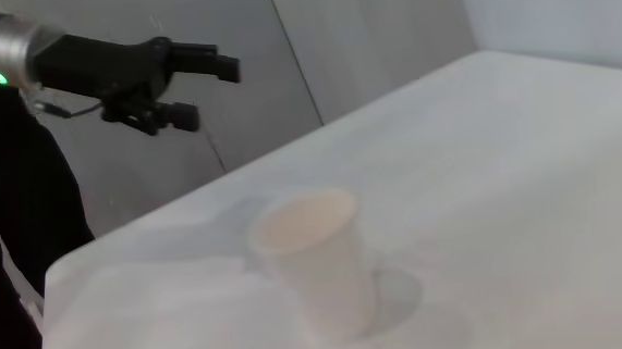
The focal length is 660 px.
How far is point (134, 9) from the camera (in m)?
1.850
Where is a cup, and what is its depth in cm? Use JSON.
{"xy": [303, 250], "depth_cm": 39.8}
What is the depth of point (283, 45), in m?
1.903
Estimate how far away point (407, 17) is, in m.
1.197
